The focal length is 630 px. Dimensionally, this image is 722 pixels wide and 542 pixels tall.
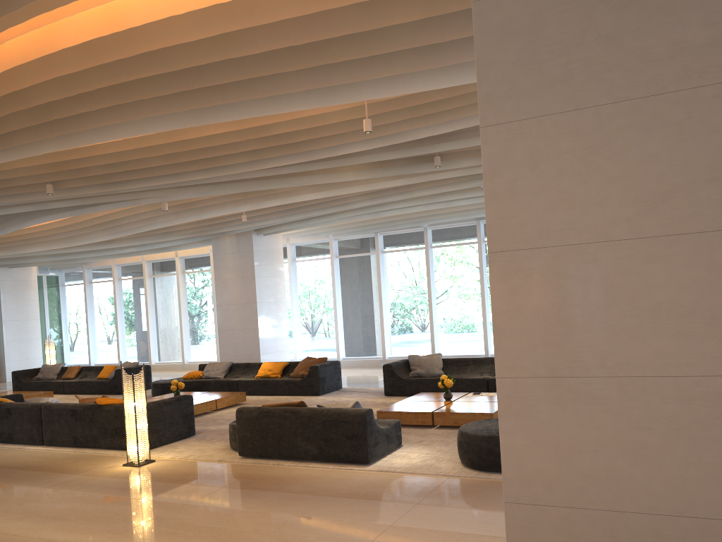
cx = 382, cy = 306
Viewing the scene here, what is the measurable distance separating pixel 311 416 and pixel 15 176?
5687mm

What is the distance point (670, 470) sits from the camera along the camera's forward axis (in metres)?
2.80

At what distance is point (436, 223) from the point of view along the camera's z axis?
1558cm

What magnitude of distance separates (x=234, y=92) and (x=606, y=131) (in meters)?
3.89

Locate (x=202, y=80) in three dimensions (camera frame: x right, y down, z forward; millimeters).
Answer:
(-1588, -2002, 5519)

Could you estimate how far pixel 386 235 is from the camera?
16423 mm

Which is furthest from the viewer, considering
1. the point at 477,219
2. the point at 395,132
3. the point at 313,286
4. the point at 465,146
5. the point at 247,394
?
the point at 313,286

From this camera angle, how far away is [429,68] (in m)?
5.21

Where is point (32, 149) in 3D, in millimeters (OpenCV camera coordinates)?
(-3806, -1712, 6789)

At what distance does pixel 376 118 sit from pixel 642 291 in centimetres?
488

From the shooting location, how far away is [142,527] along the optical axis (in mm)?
4991

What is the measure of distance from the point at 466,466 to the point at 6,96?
578 centimetres

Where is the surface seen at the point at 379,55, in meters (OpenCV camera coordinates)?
(-0.03, -2.15, 5.33)

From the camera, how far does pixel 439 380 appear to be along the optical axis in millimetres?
10587

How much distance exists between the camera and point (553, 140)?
2.97 metres

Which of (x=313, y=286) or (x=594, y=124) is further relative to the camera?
(x=313, y=286)

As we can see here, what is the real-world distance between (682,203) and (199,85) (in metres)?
4.32

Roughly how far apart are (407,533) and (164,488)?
2801mm

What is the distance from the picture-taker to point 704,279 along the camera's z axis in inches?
107

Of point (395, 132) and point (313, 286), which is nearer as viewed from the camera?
point (395, 132)

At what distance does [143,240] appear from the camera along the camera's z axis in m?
15.3

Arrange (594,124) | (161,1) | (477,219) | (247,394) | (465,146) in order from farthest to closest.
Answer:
(477,219) > (247,394) > (465,146) > (161,1) > (594,124)

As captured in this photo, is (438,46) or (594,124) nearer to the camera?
(594,124)
